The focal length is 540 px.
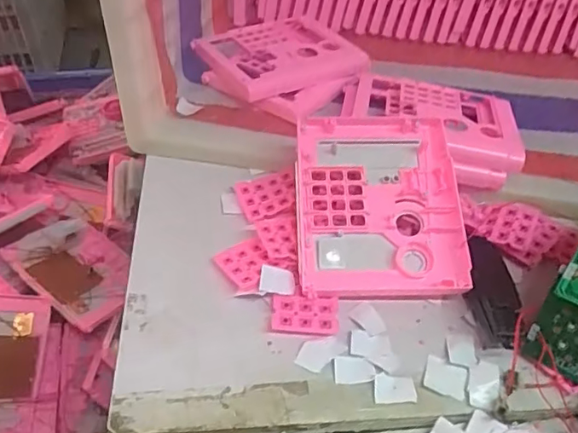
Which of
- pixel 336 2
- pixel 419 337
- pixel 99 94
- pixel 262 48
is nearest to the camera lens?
pixel 419 337

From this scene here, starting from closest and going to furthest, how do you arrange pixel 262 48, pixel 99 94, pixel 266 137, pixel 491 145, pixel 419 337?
pixel 419 337 < pixel 491 145 < pixel 266 137 < pixel 262 48 < pixel 99 94

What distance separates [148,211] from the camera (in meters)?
0.49

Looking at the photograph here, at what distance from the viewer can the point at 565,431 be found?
1.231ft

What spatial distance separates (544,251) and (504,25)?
0.35m

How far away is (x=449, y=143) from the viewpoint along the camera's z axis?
0.49 m

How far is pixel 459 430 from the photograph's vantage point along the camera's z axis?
36.3 centimetres

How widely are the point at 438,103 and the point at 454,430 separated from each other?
1.093 feet

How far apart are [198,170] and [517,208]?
304 mm

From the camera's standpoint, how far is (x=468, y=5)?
0.67 m

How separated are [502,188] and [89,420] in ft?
1.85

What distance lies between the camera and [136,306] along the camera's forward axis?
415 mm

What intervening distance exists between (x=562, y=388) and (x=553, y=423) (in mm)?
25

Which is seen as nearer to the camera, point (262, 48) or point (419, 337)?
point (419, 337)

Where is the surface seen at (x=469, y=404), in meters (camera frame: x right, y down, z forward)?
(0.125, 0.131, 0.373)

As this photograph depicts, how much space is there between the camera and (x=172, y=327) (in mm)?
404

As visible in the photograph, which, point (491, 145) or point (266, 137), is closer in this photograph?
point (491, 145)

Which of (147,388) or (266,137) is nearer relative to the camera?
(147,388)

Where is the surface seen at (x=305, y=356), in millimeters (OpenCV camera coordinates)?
(12, 102, 390)

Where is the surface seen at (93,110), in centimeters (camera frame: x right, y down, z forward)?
(-34.6, -18.8, 95.0)

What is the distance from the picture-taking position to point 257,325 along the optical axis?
40.7cm

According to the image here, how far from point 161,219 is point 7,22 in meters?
1.41

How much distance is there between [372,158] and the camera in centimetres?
48.0
